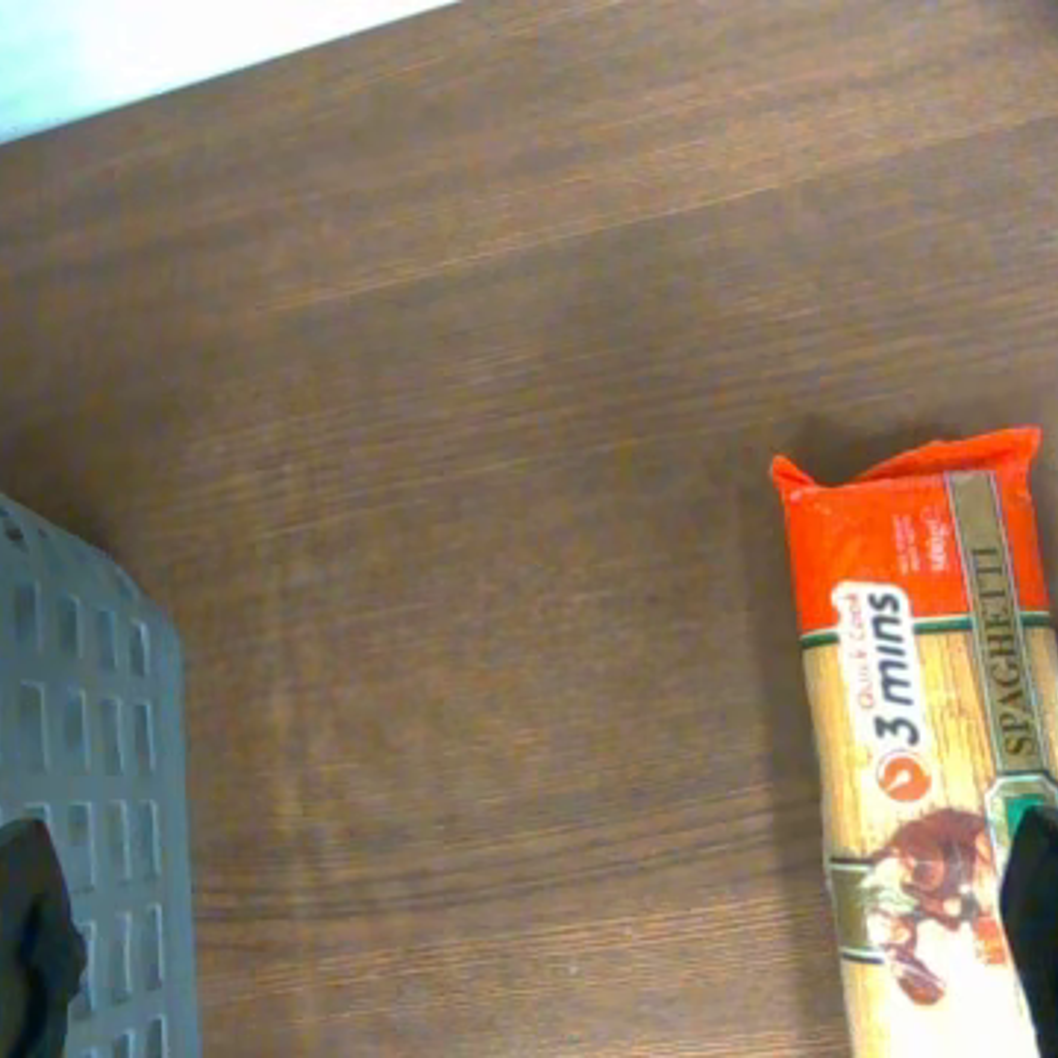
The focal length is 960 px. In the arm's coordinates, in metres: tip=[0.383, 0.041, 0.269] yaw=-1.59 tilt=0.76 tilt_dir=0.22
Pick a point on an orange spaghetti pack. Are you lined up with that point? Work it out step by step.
Orange spaghetti pack: at (921, 586)
Spot straight below the gripper: (697, 820)
Gap right in the picture ≈ 0.080 m
Gap up in the picture ≈ 0.078 m
Picture right, in the arm's axes = (cos(yaw), sin(yaw)) = (cos(-1.59), sin(-1.59)) = (-0.019, -1.000)
Picture up, in the arm's axes = (-sin(yaw), cos(yaw)) = (1.000, -0.019)
Move = gap right × picture right + gap up × picture up = 0.080 × (-0.019, -1.000) + 0.078 × (1.000, -0.019) = (0.076, -0.081) m
Goal = tip + move = (0.383, 0.041) + (0.076, -0.081) = (0.459, -0.040) m
Length of the move = √(0.076² + (-0.081)²) = 0.111 m
Lined up (within 0.02 m)? 0.111 ≥ 0.02, so no
